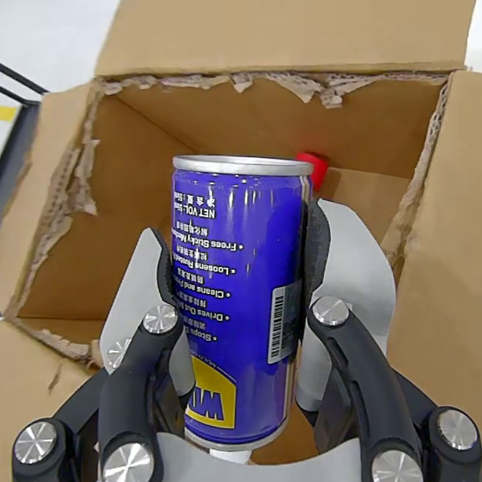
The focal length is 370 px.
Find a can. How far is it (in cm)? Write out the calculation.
Pixel: (239, 297)
Edges: (231, 448), (242, 156)
Apparent size = √((242 - 231)² + (448 - 156)²) = 292 px
Real size ≈ 8.6 cm
Distance from the camera = focal length × real size / apparent size = 370 × 8.6 / 292 = 10.9 cm
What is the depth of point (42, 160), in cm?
35.4
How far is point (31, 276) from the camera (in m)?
0.31
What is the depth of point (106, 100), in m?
0.33
